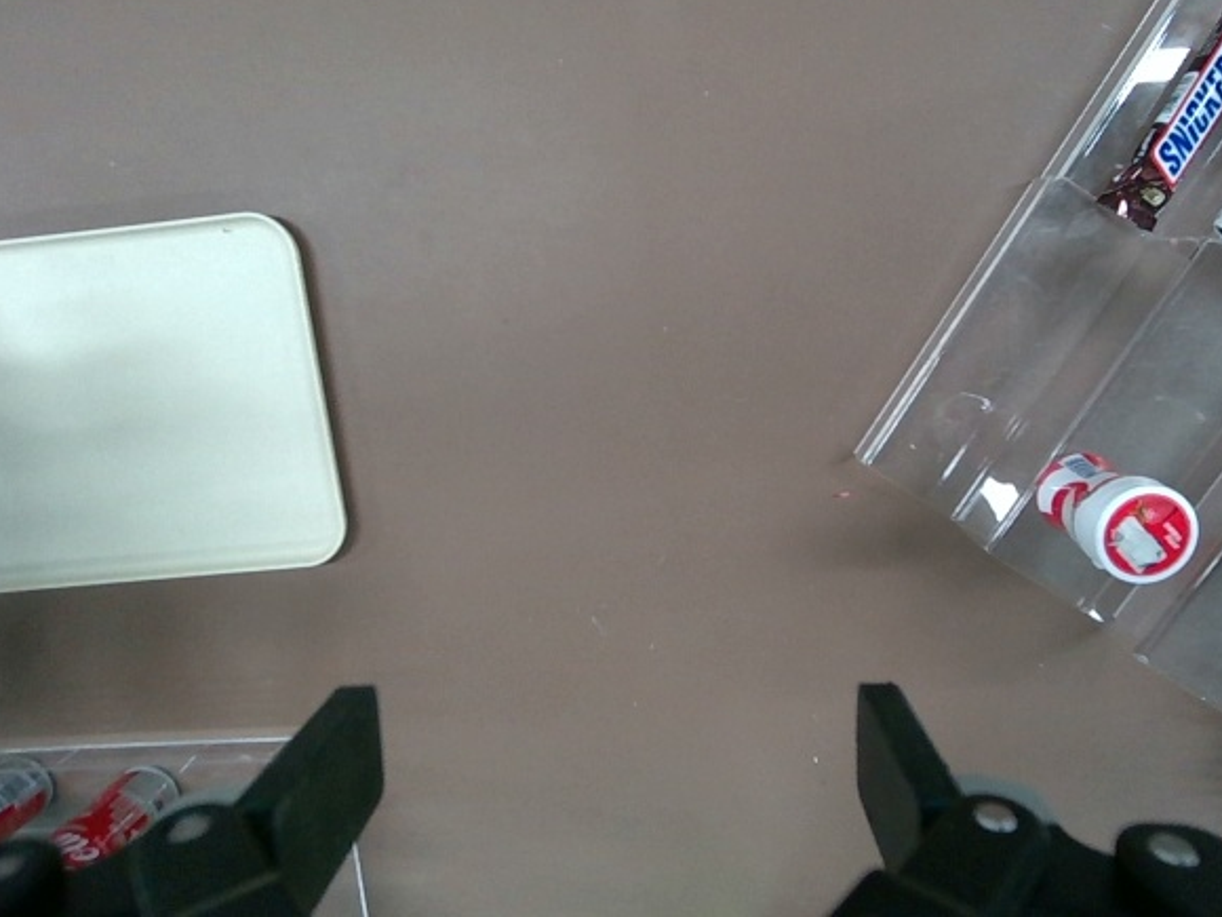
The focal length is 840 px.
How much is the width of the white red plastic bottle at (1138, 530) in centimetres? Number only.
4.5

